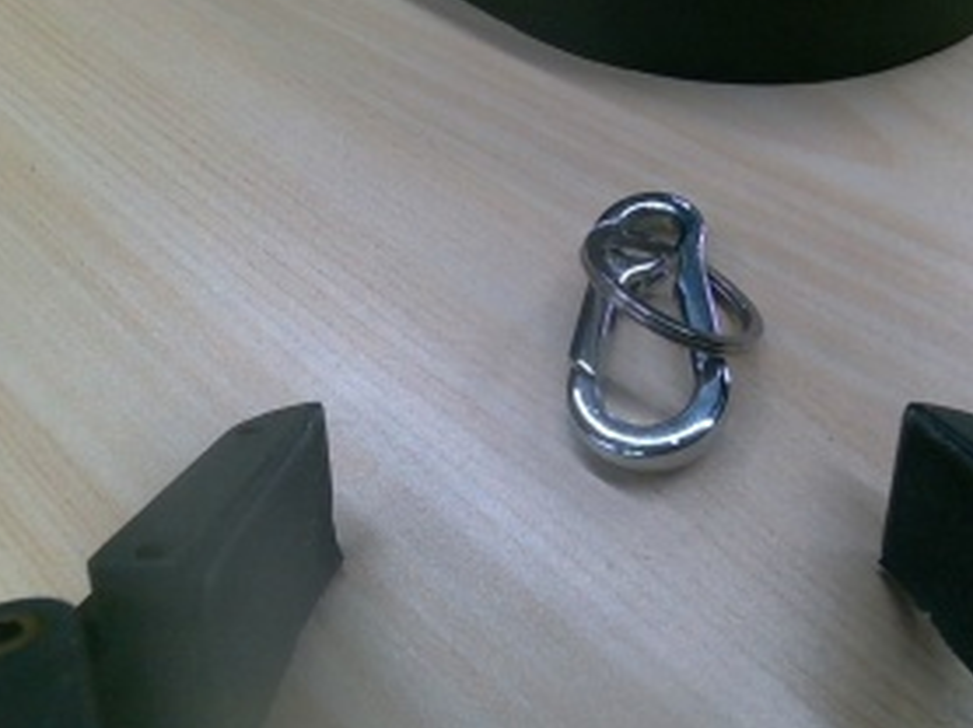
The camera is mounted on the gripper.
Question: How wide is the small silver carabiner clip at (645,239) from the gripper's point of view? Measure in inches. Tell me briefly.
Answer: For the small silver carabiner clip at (645,239), the width is 1.1 inches.

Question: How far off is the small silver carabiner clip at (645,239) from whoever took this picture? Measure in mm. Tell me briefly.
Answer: The range from the camera to the small silver carabiner clip at (645,239) is 128 millimetres.

